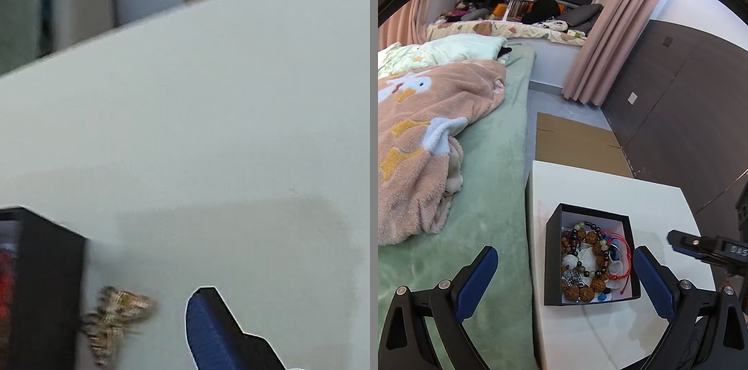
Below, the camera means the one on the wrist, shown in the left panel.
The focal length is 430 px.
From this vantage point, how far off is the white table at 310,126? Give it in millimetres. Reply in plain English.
Along the camera's viewing axis, the white table at 310,126 is 204mm out.
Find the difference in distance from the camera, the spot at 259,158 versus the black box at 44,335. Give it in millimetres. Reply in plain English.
The offset in depth of the spot at 259,158 relative to the black box at 44,335 is 31mm.
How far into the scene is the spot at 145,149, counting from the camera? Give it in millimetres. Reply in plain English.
The depth at the spot at 145,149 is 231mm.
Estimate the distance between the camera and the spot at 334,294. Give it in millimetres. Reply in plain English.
The spot at 334,294 has a depth from the camera of 176mm.
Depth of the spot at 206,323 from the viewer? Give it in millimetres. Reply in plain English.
The camera sees the spot at 206,323 at a depth of 101mm.
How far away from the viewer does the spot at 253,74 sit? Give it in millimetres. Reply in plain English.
From the lens, the spot at 253,74 is about 224mm away.
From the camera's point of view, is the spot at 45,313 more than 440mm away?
Nope.
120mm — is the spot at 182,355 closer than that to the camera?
Nope.
